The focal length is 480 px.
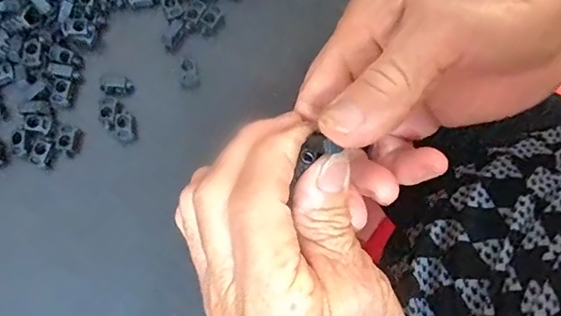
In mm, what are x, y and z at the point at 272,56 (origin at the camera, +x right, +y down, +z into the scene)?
(-4, -57, 270)

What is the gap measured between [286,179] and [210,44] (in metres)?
0.124

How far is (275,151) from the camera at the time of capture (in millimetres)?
173

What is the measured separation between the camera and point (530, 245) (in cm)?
27.0

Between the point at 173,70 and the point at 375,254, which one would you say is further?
the point at 375,254

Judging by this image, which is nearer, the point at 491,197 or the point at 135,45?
the point at 135,45

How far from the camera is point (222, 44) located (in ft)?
0.871

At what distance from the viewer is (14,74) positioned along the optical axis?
24.4cm

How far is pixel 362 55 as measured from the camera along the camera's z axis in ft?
0.629

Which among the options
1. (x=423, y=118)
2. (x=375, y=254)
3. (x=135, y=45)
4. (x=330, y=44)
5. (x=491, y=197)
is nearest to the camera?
(x=330, y=44)

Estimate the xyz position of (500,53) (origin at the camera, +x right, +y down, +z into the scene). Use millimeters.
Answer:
(78, -37, 174)

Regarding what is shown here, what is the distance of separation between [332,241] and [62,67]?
0.166 metres

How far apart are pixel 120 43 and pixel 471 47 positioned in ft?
0.592

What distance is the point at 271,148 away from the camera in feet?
0.570

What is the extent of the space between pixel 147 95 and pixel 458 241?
0.202 m

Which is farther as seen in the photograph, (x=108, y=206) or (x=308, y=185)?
(x=108, y=206)

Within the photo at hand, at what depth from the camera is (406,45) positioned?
0.561 ft

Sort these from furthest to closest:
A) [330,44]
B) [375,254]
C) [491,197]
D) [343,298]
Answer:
[375,254]
[491,197]
[330,44]
[343,298]

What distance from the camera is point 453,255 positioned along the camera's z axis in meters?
0.300

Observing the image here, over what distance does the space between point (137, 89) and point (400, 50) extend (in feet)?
0.484

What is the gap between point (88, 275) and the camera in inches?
9.47

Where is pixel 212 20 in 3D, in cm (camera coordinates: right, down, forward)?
(-3.7, -7.4, 25.7)
